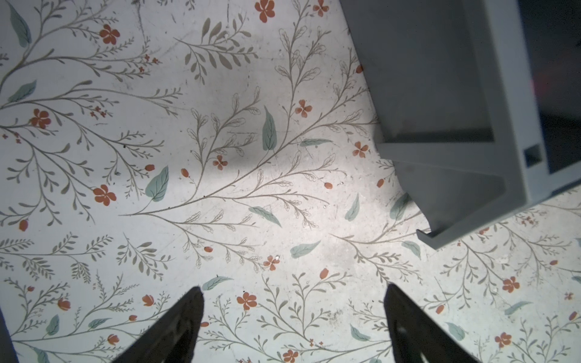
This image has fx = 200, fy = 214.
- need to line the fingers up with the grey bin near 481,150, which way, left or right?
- Right!
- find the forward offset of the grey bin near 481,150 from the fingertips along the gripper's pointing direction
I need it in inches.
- Roughly 0.8 in.
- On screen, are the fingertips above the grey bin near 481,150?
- No.
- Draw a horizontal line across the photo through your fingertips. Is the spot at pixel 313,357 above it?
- No.
